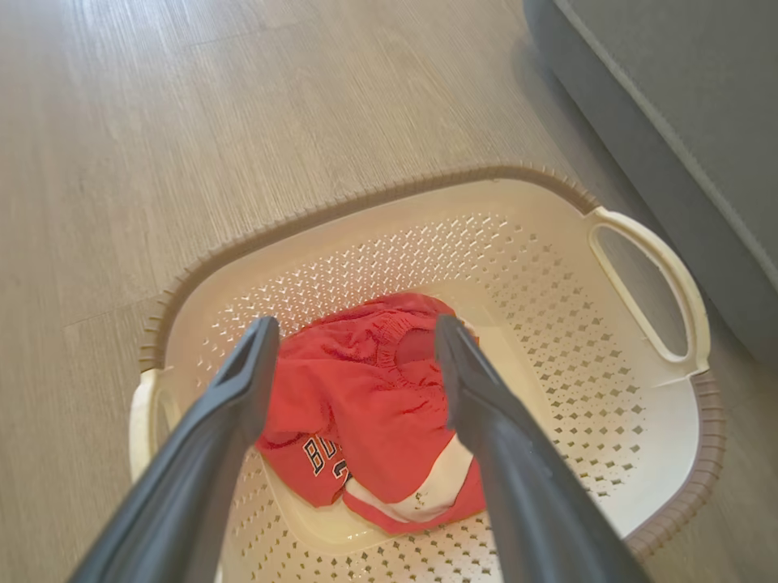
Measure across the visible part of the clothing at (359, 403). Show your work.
True span ≈ 17.0 cm
Edge pixels: (344, 311), (379, 526)
Span in pixels = √((379 - 344)² + (526 - 311)²) = 218 px
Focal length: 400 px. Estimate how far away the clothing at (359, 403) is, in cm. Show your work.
Depth = focal length × true span / span in pixels = 400 × 17.0 / 218 = 31.2 cm
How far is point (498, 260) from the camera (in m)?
0.33
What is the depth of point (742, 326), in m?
0.34
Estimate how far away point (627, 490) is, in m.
0.24
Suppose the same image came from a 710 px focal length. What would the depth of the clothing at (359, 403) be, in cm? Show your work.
Depth = focal length × true span / span in pixels = 710 × 17.0 / 218 = 55.4 cm
